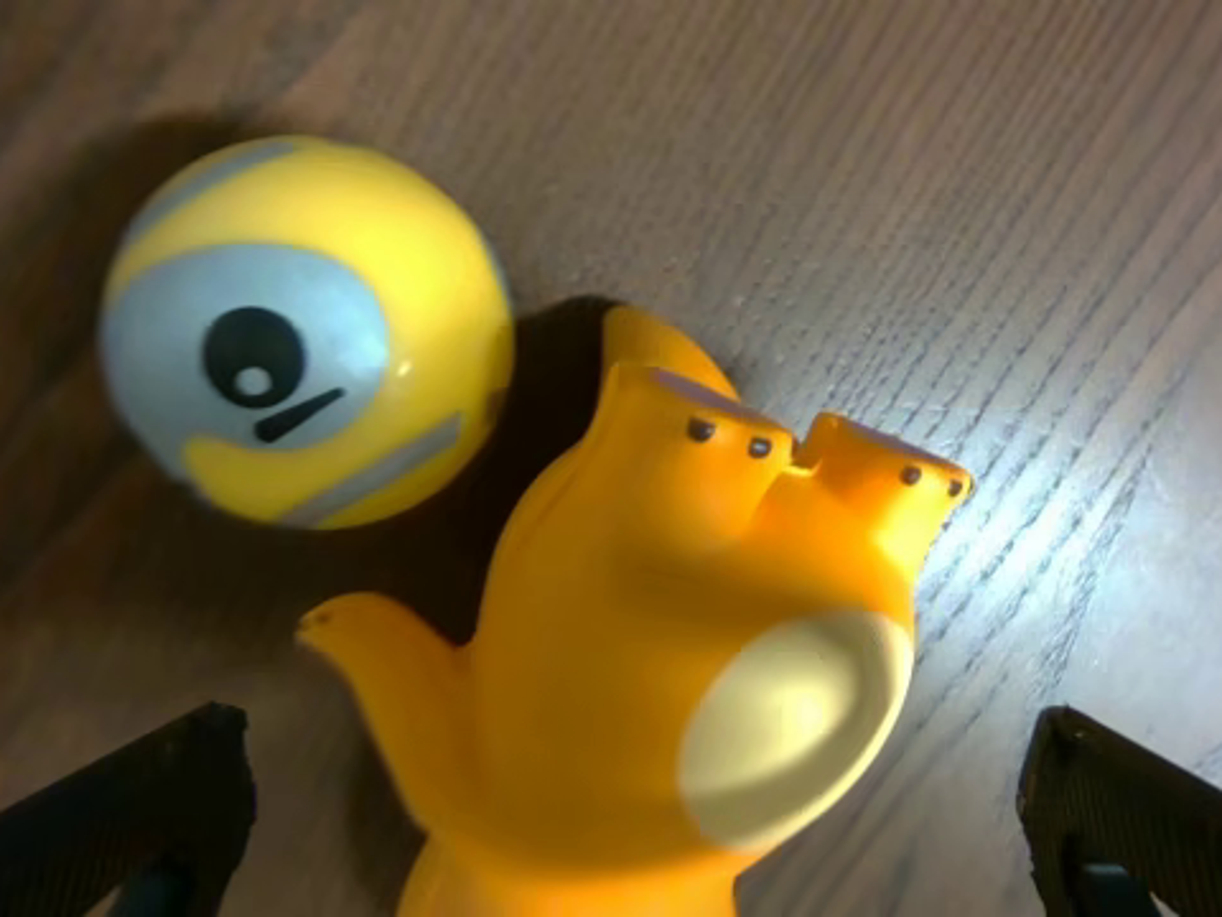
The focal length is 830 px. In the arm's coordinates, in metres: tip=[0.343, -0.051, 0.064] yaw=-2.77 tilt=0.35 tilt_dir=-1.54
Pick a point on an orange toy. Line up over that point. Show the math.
Orange toy: at (655, 717)
Spot straight below the gripper: (608, 717)
Offset right in the image ~ 0.006 m
Offset up in the image ~ 0.001 m
Image right, in the arm's axes = (cos(yaw), sin(yaw)) = (cos(-2.77), sin(-2.77)) = (-0.932, -0.363)
Image up, in the arm's axes = (-sin(yaw), cos(yaw)) = (0.363, -0.932)
Move = offset right * image right + offset up * image up = 0.006 * (-0.932, -0.363) + 0.001 * (0.363, -0.932) = (-0.005, -0.003) m
Goal = tip + move = (0.343, -0.051) + (-0.005, -0.003) = (0.338, -0.054) m
Length of the move = sqrt((-0.005)**2 + (-0.003)**2) = 0.006 m
Lined up before the move (within 0.02 m)? 0.006 < 0.02, so yes
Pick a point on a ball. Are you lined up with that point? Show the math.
Ball: at (304, 329)
Spot straight below the gripper: (608, 717)
Offset right in the image ~ -0.038 m
Offset up in the image ~ 0.049 m
Image right, in the arm's axes = (cos(yaw), sin(yaw)) = (cos(-2.77), sin(-2.77)) = (-0.932, -0.363)
Image up, in the arm's axes = (-sin(yaw), cos(yaw)) = (0.363, -0.932)
Move = offset right * image right + offset up * image up = -0.038 * (-0.932, -0.363) + 0.049 * (0.363, -0.932) = (0.053, -0.032) m
Goal = tip + move = (0.343, -0.051) + (0.053, -0.032) = (0.396, -0.083) m
Length of the move = sqrt(0.053**2 + (-0.032)**2) = 0.062 m
Lined up (within 0.02 m)? 0.062 >= 0.02, so no
